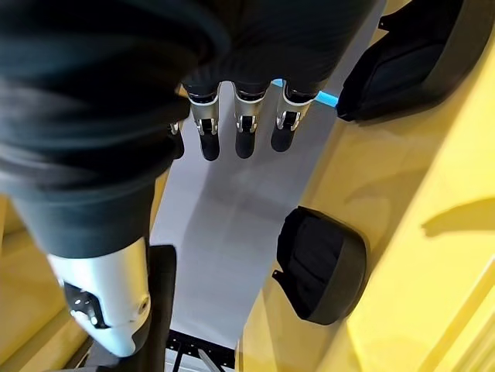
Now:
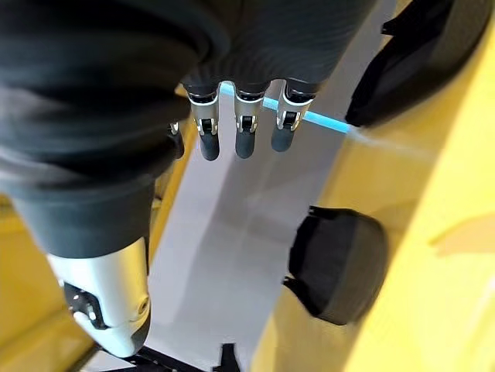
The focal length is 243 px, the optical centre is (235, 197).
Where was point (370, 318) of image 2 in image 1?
[350, 316]
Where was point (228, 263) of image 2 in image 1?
[218, 239]
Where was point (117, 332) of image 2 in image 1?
on the gripper
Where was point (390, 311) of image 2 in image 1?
[369, 315]
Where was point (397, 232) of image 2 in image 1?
[382, 242]
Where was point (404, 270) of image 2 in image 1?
[384, 282]
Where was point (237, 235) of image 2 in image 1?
[227, 212]
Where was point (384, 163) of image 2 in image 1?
[375, 167]
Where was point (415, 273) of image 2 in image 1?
[394, 287]
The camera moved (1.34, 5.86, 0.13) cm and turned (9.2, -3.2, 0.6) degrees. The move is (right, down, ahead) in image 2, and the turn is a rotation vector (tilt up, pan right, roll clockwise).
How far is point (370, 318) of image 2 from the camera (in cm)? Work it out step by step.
Match in image 1: (350, 316)
Lens distortion: small
Without the rotation = (350, 316) rotated by (-9.2, 3.2, -0.6) degrees = (382, 372)
Shift in y = 372 − 318 = 54 px
Pixels from centre = 372 − 197 = 175 px
Depth = (focal length × move down − pixels from centre × move ahead) / shift = (243 × 5.86 − 175 × 0.13) / 54 = (1423.98 − 22.75) / 54 = 1401.23 / 54 = 25.9 cm
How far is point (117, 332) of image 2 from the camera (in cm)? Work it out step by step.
Match in image 1: it moves with the camera, so can't triangulate
Depth by eye ≈ 8.4 cm
